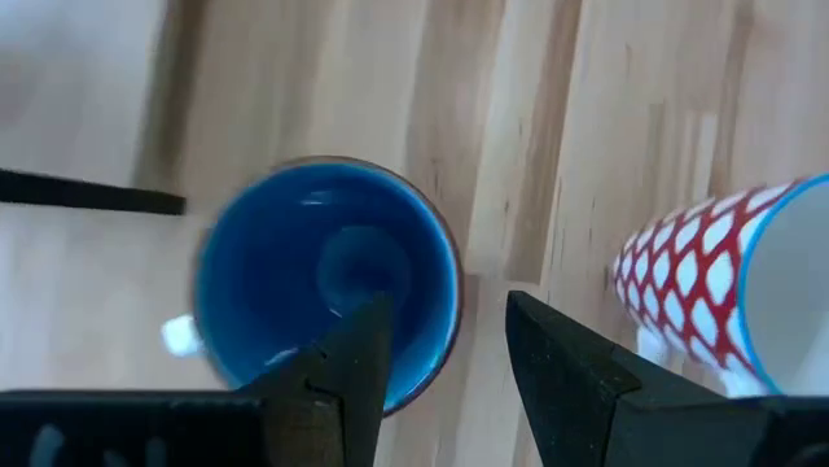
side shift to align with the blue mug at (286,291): Left 6.1 cm
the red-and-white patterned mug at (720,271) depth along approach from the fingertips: 3.2 cm
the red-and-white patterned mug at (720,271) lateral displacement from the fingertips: Right 9.2 cm
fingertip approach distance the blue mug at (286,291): 4.9 cm
